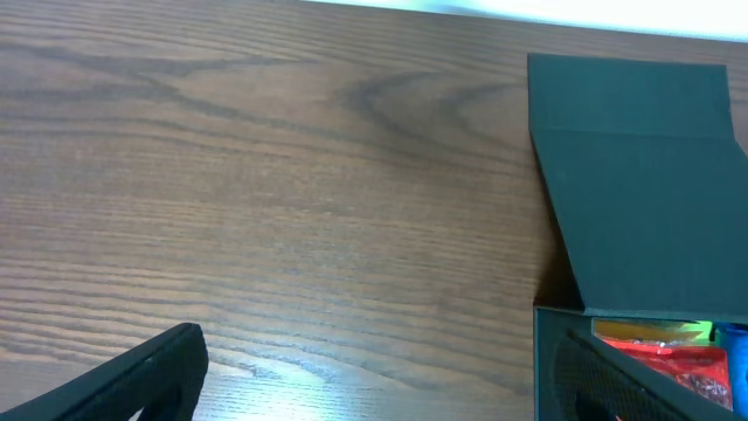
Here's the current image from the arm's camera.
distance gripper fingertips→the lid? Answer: roughly 14.0 inches
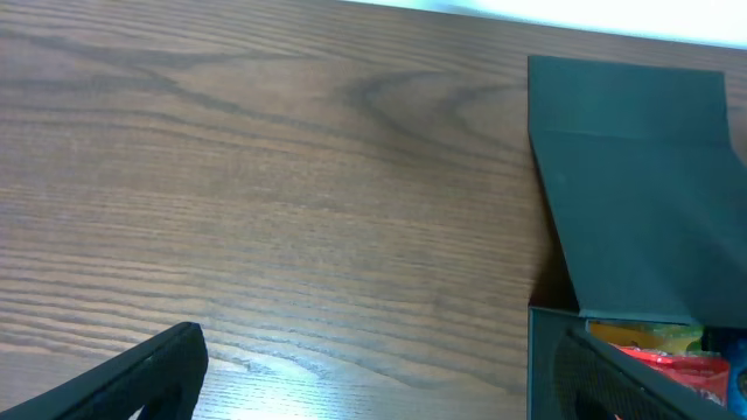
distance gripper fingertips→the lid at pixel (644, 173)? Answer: roughly 13.8 inches
